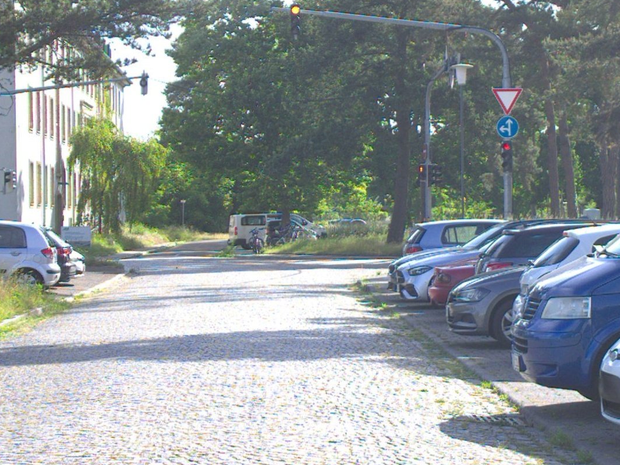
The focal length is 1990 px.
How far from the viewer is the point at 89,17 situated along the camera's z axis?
55.7m

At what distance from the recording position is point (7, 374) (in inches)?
780

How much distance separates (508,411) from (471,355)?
20.0 feet

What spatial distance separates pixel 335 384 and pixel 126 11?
132ft

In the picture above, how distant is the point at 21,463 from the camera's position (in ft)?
40.9

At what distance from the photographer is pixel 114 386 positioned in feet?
59.4

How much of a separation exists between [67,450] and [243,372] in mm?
6360

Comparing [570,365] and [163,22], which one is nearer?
[570,365]

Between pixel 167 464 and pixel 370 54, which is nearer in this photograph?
pixel 167 464

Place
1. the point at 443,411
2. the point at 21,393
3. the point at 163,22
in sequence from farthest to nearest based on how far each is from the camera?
the point at 163,22 > the point at 21,393 > the point at 443,411

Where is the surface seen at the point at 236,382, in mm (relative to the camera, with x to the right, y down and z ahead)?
(-693, 1397, 18642)

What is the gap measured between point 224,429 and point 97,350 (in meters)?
8.81

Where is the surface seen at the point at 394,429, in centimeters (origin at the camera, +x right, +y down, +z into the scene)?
(64, 148, 1501)

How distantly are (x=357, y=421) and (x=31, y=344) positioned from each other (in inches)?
402

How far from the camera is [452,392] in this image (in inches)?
717

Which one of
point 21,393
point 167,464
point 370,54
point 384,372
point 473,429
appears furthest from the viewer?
point 370,54

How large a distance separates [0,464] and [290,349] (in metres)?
10.8

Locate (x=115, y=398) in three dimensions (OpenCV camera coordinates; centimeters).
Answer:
(-164, 140, 1676)

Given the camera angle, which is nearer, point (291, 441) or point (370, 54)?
point (291, 441)

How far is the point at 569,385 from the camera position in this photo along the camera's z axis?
1562cm

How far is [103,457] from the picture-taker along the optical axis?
504 inches

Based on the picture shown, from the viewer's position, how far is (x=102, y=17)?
182ft

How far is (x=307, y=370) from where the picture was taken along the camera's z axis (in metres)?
20.1
